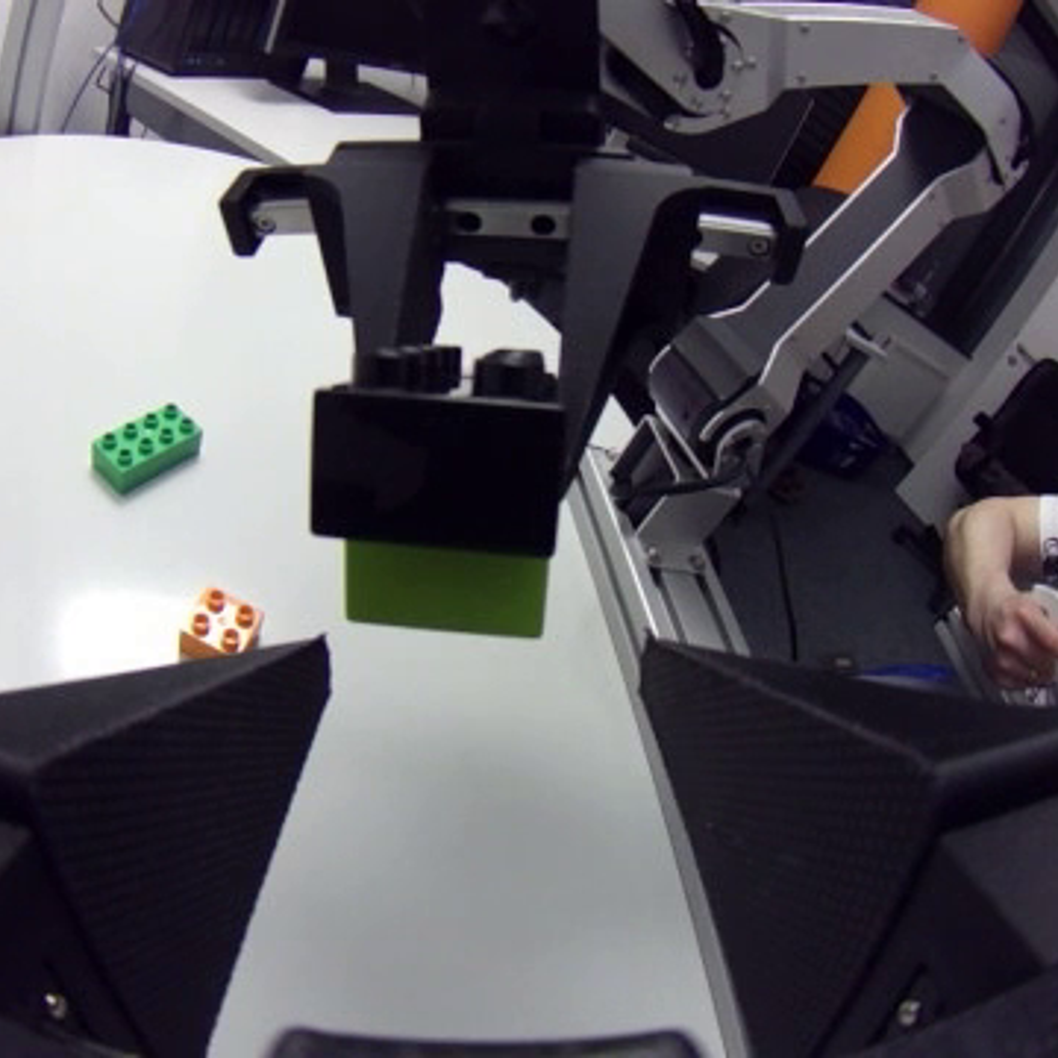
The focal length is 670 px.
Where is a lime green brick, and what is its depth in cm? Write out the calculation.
Location: (442, 589)
Endpoints: (345, 580), (544, 598)
Span in pixels = √((544 - 345)² + (598 - 580)²) = 200 px
Actual span ≈ 2.9 cm
Distance = focal length · actual span / span in pixels = 670 · 2.9 / 200 = 9.7 cm
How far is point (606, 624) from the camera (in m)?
0.424
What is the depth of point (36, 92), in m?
0.602
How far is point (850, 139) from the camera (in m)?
1.850
